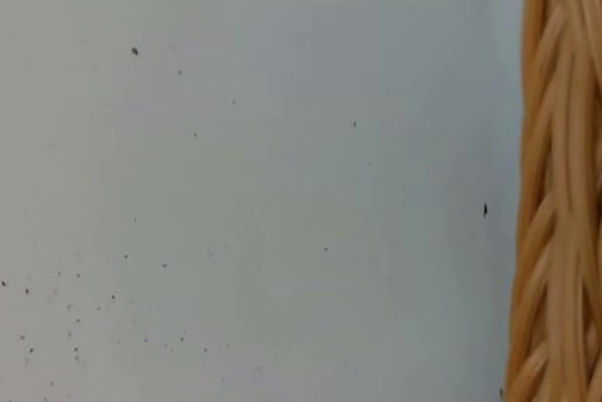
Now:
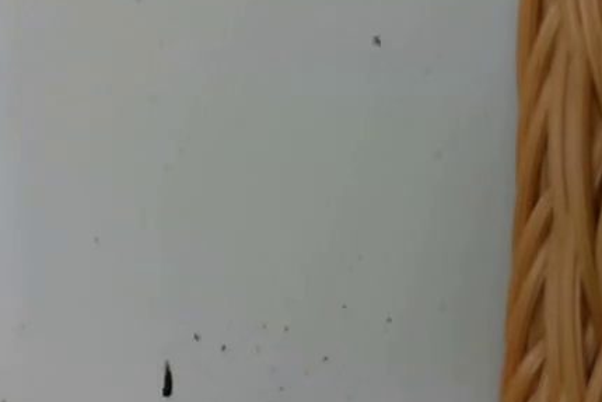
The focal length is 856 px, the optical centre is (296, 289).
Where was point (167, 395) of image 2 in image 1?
out of view
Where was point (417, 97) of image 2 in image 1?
[167, 92]
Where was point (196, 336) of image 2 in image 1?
[3, 283]
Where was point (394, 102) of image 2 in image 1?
[147, 98]
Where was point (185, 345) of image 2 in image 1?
out of view
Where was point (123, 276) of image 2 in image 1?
out of view
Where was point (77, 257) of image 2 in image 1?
out of view
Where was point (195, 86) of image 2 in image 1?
out of view
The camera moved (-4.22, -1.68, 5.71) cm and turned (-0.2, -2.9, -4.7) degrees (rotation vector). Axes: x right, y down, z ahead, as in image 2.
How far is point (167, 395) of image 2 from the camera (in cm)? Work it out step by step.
Same point in image 1: out of view, so can't triangulate
Depth ≈ 15.3 cm
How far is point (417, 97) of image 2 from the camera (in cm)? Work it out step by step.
Same point in image 1: (167, 92)
Lens distortion: small
Corrected for the turn = (167, 92) rotated by (0.2, 2.9, 4.7) degrees = (227, 82)
Shift in x = 227 − 417 = -190 px
Pixels from centre = 227 − 296 = -69 px
Depth = (focal length × move right − pixels from centre × move ahead) / shift = (856 × (-4.22) − (-69) × 5.71) / (-190) = (-3612.32 − (-393.99)) / (-190) = -3218.33 / (-190) = 16.9 cm
